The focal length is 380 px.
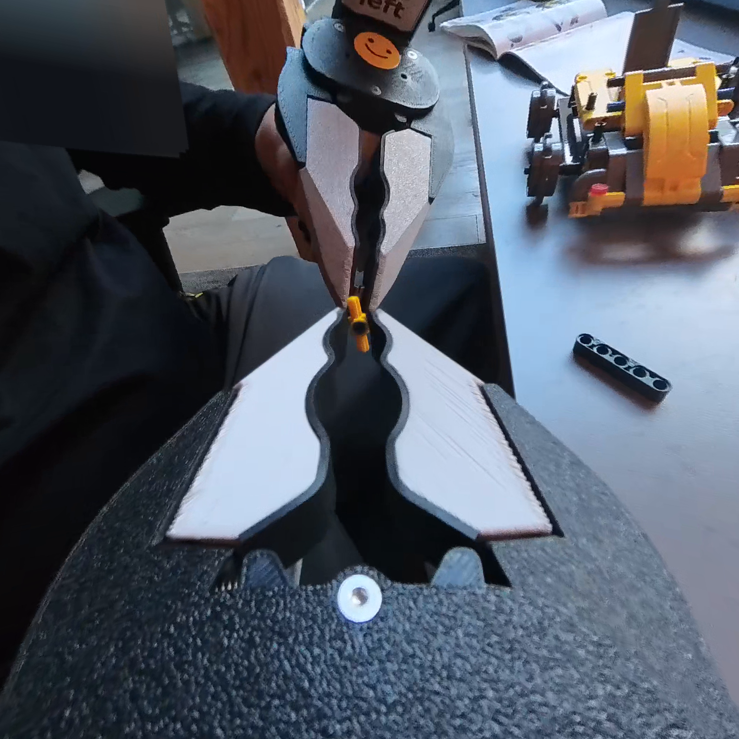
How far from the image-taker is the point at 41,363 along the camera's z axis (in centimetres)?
19.9

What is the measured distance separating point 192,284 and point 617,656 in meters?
1.60

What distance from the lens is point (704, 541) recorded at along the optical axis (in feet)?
0.42

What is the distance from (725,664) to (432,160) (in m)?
0.21

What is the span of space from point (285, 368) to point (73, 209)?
0.785 feet

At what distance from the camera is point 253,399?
9.2cm

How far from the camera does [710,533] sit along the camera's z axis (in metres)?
0.13

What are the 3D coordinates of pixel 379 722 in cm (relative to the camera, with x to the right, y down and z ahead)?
(0.1, 3.8, 4.3)

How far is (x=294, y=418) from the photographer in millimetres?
87

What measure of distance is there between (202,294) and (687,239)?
1.374 feet

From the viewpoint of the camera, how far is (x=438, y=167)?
186 mm

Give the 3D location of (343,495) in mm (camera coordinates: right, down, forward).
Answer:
(-24, 110, 341)

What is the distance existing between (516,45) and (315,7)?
5037mm

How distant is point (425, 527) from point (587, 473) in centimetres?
3.4

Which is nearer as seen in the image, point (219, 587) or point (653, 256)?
point (219, 587)

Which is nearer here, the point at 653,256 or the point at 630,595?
the point at 630,595

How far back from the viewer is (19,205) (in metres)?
0.20

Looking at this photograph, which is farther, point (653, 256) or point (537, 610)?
point (653, 256)

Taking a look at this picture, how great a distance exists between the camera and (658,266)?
0.20 metres

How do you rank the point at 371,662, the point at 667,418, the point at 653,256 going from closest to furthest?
the point at 371,662 → the point at 667,418 → the point at 653,256

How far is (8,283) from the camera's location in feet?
0.62

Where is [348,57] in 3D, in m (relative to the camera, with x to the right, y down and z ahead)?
(-0.012, -0.154, 0.182)

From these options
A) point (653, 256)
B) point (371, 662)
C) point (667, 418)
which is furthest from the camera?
point (653, 256)
